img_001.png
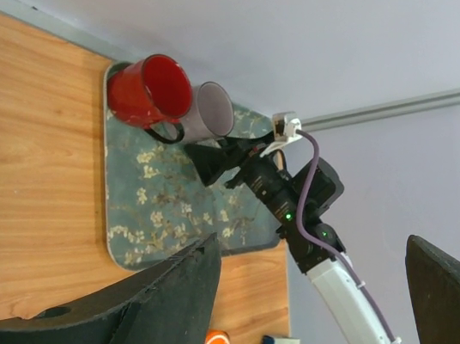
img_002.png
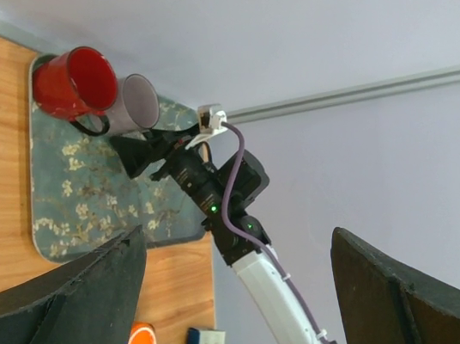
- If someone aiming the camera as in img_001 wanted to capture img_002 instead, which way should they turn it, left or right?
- Right
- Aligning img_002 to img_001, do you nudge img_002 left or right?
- Right
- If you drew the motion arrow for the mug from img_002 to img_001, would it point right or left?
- Right
